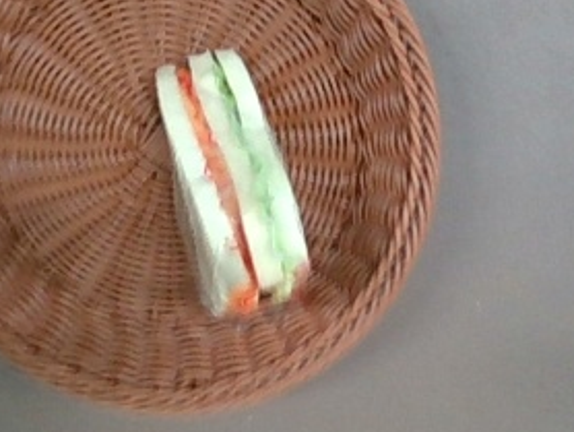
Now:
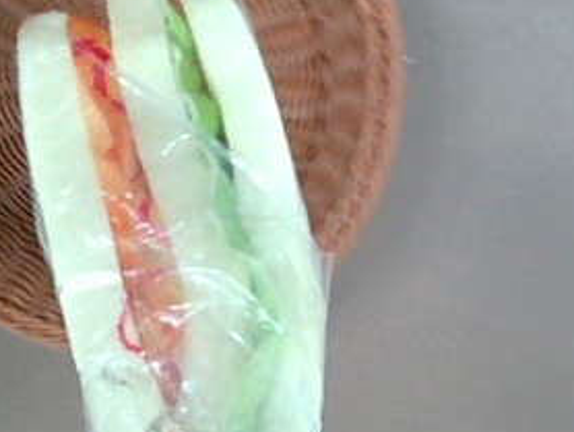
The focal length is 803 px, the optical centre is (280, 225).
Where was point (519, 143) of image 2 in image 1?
[546, 100]
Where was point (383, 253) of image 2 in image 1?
[452, 240]
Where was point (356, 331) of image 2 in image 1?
[449, 323]
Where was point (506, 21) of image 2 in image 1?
out of view
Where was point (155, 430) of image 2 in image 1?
moved
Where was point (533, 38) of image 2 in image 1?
[528, 2]
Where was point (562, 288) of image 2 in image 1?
out of view
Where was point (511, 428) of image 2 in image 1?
out of view
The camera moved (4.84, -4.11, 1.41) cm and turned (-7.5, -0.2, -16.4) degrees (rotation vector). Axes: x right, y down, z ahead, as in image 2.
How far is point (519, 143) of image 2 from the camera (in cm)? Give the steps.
In image 1: (546, 100)
Lens distortion: small
Corrected for the turn = (546, 100) rotated by (7.5, 0.2, 16.4) degrees = (595, 75)
Shift in x = 595 - 519 = 76 px
Pixels from centre = 595 - 280 = 315 px
Depth = (focal length * move right - pixels from centre * move ahead) / shift = (803 * 4.84 - 315 * 1.41) / 76 = (3886.52 - 444.15) / 76 = 3442.37 / 76 = 45.3 cm
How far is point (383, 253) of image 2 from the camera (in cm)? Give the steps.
In image 1: (452, 240)
Lens distortion: small
Corrected for the turn = (452, 240) rotated by (7.5, 0.2, 16.4) degrees = (459, 185)
Shift in x = 459 - 383 = 76 px
Pixels from centre = 459 - 280 = 179 px
Depth = (focal length * move right - pixels from centre * move ahead) / shift = (803 * 4.84 - 179 * 1.41) / 76 = (3886.52 - 252.39) / 76 = 3634.13 / 76 = 47.8 cm
